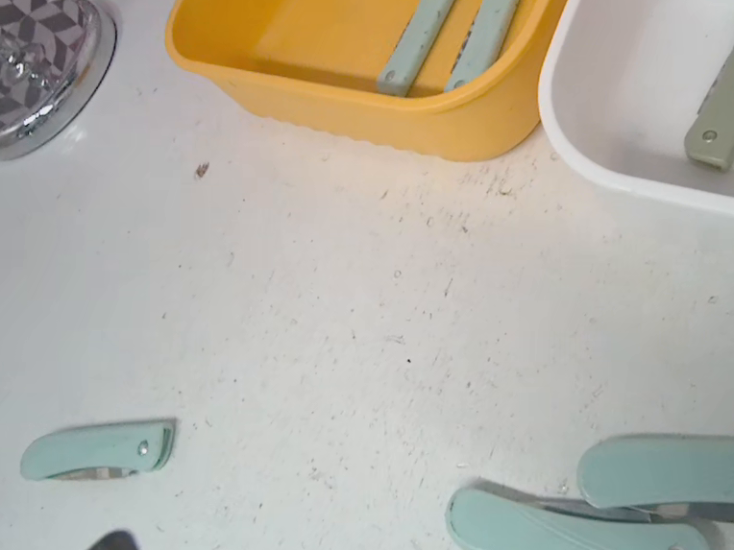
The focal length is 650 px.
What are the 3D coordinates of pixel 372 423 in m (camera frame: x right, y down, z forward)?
(0.004, 0.060, 0.300)

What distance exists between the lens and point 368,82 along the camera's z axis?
387 mm

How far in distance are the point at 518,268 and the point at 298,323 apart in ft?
0.377

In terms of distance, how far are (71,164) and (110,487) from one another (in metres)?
0.239

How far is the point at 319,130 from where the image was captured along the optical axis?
0.367 meters

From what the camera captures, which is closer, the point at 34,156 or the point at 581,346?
the point at 581,346

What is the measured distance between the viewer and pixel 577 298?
0.919ft

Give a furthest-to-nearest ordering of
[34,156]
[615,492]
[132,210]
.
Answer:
[34,156] → [132,210] → [615,492]

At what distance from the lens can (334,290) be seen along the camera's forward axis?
0.335 metres

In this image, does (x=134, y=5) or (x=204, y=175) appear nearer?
(x=204, y=175)

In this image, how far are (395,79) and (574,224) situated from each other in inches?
5.47

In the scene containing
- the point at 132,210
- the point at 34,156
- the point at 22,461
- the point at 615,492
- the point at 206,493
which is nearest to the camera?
the point at 615,492

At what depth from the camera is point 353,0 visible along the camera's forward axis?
41.9 centimetres

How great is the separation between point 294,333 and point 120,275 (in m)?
0.140

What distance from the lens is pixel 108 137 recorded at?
1.559ft

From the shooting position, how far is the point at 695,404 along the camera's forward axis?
247 mm

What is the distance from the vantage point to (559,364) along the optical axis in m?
0.274

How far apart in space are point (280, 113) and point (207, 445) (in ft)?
0.556

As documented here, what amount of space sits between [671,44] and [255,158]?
0.793 feet

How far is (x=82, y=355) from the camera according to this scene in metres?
0.395

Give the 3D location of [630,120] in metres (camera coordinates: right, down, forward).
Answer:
(0.127, -0.070, 0.296)

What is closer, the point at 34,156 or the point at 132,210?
the point at 132,210

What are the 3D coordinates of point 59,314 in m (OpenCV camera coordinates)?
(-0.191, 0.020, 0.418)
